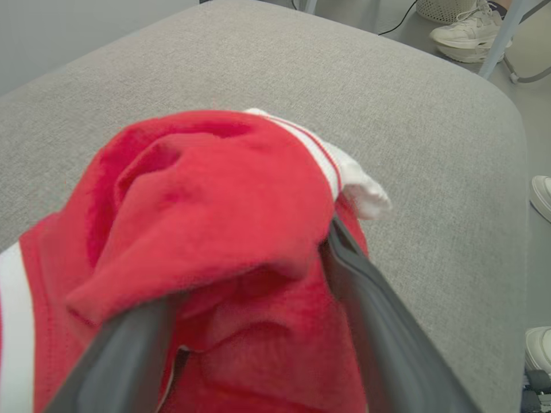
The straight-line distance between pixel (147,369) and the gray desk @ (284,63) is 322 mm.
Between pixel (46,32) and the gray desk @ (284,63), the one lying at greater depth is pixel (46,32).
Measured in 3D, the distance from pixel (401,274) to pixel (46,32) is 542 mm.
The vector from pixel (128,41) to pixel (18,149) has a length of 199 mm.
